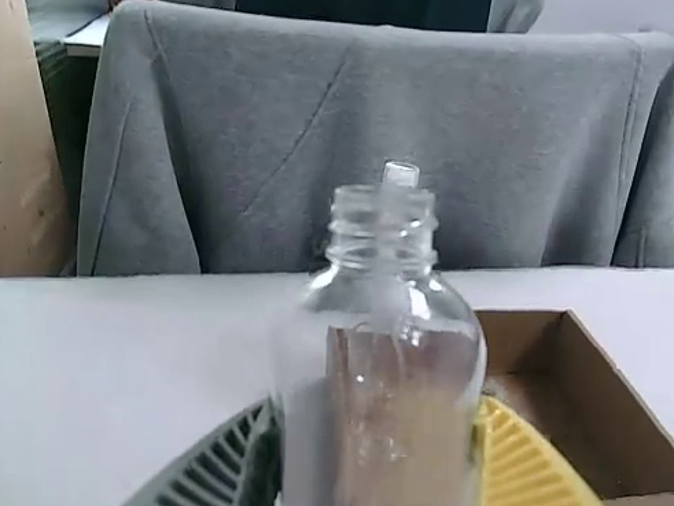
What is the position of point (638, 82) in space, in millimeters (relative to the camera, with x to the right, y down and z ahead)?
(233, -131, 480)

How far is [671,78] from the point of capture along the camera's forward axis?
48.6 centimetres

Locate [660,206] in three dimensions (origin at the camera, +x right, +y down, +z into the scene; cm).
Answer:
(27.9, -4.0, 53.0)

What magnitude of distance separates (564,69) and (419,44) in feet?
0.39

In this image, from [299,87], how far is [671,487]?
32.7 centimetres

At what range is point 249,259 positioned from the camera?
51.1 centimetres

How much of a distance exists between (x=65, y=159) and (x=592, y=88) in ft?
3.18

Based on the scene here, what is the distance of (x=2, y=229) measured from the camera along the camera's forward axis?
94.1cm

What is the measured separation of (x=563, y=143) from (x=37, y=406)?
1.363 feet

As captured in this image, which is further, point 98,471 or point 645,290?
point 645,290

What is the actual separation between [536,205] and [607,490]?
0.26 m

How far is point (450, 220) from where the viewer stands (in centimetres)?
50.3

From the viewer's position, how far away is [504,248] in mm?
524

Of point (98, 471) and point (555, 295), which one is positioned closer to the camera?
point (98, 471)

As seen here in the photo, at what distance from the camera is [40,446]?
33.7 cm

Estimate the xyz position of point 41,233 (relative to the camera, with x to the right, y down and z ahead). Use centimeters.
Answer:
(-50.2, -3.2, 107.6)

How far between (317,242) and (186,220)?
4.10 inches

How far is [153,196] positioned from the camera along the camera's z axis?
47.4 centimetres

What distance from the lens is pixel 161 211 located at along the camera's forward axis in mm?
480

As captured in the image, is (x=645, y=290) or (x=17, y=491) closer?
(x=17, y=491)

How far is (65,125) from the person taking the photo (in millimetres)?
1145
